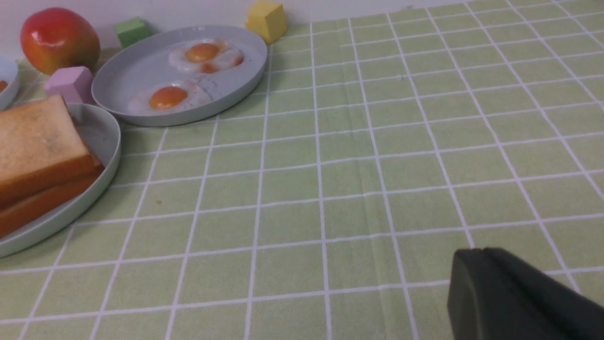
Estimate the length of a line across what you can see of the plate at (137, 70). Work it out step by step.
True span ≈ 18.2 cm
Edge pixels: (92, 95), (266, 59)
Apparent span = √((266 − 92)² + (95 − 59)²) = 178 px
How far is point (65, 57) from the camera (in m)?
0.466
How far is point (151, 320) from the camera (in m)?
0.265
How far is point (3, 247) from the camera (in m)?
0.304
